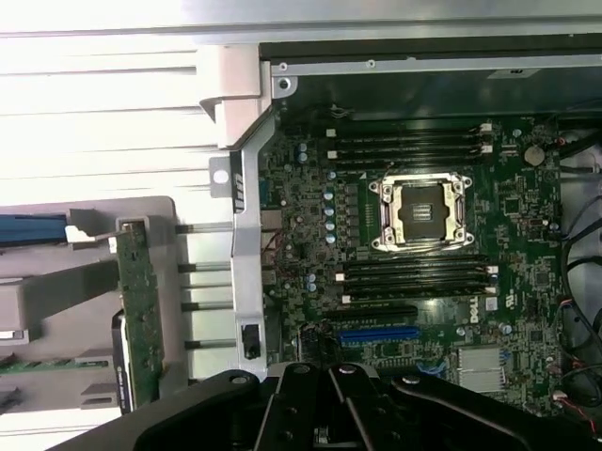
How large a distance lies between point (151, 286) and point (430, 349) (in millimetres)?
277

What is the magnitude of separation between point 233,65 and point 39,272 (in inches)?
12.04

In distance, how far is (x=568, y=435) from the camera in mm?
75

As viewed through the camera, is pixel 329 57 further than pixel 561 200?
No

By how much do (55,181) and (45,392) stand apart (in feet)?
0.699

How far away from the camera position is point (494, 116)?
0.362 m

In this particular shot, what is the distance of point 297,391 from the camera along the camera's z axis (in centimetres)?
9.4

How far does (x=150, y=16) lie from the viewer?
0.366 metres

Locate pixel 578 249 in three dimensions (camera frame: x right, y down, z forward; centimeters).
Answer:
(28.9, 2.0, 37.9)

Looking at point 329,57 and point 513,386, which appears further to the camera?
point 513,386

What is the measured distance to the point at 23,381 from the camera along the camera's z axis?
36.8 cm

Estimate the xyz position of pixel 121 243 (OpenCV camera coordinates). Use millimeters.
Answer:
(-142, 11, 294)

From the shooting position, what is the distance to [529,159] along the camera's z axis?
35.8 centimetres

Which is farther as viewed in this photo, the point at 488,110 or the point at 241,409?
the point at 488,110

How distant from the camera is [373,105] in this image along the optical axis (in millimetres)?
299

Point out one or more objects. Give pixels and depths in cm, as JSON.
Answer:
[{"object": "motherboard", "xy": [422, 281], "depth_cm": 36.2}, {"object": "gpu", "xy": [138, 310], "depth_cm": 31.3}]

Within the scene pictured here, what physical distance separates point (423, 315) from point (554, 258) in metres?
0.145

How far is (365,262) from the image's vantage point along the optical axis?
0.358 m
